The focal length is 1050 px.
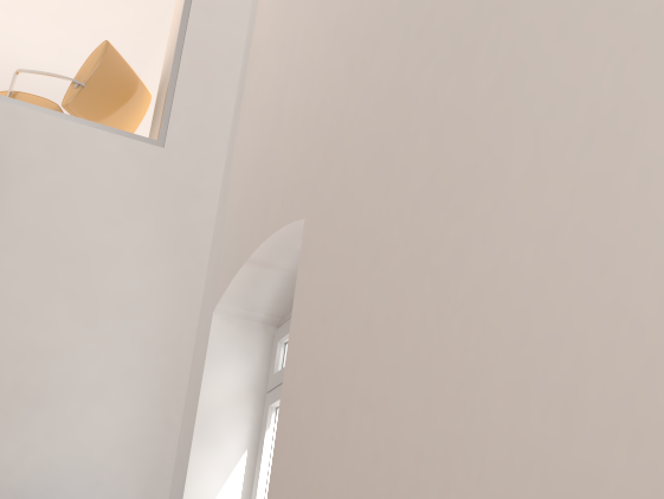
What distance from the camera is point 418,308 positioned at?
288 cm

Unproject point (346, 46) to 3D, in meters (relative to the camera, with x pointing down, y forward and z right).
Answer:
(-0.80, 4.21, 0.06)

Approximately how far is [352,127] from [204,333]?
6.13ft

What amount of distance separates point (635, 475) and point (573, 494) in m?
0.18

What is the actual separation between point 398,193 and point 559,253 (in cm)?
105

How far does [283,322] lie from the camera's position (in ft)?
17.4

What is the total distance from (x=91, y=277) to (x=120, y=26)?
1512 mm

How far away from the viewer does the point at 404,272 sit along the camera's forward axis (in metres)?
3.05

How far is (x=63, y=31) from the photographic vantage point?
5.86 meters

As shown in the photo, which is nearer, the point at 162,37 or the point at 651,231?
the point at 651,231

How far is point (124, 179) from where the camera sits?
567 cm

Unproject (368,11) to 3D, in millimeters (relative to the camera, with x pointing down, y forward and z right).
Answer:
(-897, 4044, 139)

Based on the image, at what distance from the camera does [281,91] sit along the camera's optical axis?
508 centimetres

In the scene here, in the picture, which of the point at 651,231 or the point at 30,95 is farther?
the point at 30,95

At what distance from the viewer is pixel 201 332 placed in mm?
5410

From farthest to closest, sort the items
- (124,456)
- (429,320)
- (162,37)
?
(162,37)
(124,456)
(429,320)

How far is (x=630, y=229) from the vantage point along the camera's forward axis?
203cm

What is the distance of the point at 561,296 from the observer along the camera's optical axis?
2.20 meters

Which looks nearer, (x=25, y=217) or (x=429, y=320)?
(x=429, y=320)

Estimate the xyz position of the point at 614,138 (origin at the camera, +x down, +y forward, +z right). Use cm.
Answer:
(-23, 217, 58)

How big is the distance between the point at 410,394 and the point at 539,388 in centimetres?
65

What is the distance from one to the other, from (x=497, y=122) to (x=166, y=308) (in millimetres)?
3147

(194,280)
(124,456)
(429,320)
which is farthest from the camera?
(194,280)
